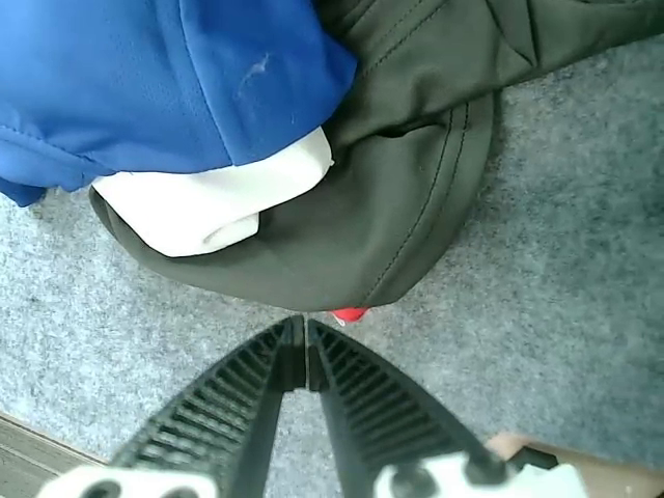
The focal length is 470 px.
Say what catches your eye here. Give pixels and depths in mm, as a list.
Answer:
- blue shirt [157,84]: 140 mm
- olive shirt [415,187]: 178 mm
- white shirt [219,202]: 180 mm

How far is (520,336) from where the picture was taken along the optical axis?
0.662 ft

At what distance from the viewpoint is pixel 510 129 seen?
200 mm

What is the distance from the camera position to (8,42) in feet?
0.456

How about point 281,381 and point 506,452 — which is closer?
point 281,381

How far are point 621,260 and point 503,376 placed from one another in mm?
67

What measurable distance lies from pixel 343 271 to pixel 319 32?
8.6 cm

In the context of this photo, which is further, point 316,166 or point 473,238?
point 473,238

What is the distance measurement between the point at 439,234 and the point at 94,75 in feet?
0.421

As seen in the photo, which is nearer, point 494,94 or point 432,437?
point 432,437

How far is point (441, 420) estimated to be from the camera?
89 millimetres

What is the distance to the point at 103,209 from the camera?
0.662 ft

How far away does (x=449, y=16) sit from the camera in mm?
167

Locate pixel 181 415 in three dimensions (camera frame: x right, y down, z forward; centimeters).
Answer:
(-2.9, 3.2, 9.2)

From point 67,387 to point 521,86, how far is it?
293 mm

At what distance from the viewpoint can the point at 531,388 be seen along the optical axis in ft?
0.659

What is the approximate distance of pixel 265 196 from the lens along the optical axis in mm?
181

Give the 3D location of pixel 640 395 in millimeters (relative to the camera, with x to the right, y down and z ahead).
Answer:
(125, 59, 189)
